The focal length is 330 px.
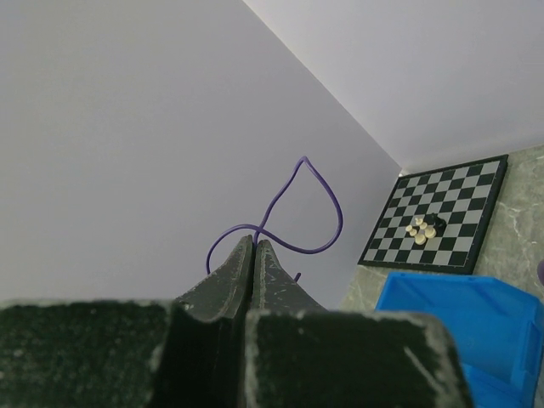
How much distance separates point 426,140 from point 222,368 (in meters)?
1.008

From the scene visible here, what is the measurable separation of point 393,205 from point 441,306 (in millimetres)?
362

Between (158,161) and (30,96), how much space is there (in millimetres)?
253

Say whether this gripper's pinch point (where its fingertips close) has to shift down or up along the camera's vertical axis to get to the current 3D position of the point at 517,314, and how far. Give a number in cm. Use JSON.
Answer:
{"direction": "down", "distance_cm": 15.7}

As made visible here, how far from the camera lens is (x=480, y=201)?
730mm

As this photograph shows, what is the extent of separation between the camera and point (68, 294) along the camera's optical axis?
0.607 meters

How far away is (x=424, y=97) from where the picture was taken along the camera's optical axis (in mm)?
823

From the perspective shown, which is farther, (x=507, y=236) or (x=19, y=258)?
(x=507, y=236)

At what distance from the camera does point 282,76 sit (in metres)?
0.891

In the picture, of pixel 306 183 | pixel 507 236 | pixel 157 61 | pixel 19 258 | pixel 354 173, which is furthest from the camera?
pixel 354 173

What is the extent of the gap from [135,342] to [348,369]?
0.80 inches

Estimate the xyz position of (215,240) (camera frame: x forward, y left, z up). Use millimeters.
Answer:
(755, 125, -79)

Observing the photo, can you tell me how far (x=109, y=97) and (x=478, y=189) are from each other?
2.725 feet

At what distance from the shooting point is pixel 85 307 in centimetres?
3.4

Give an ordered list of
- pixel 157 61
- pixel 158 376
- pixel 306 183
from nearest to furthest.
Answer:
1. pixel 158 376
2. pixel 157 61
3. pixel 306 183

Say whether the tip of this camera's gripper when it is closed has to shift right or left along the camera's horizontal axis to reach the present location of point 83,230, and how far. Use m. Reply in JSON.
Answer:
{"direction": "left", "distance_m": 0.350}

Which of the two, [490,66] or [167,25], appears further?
[167,25]

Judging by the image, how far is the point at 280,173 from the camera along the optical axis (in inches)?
33.75

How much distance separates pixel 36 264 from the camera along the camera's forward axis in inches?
23.08

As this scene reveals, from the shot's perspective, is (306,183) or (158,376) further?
(306,183)

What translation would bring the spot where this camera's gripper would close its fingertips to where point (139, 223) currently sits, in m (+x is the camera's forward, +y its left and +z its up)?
(0.530, 0.262, -0.017)

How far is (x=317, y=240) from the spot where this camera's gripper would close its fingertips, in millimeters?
746

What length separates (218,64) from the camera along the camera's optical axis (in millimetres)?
804

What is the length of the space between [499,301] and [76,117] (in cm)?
82.1

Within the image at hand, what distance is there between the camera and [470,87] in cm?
74.1

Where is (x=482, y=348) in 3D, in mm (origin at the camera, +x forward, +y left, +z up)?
(555, -357, -241)

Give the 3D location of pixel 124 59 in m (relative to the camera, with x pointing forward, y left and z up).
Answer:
(0.698, 0.310, 0.311)
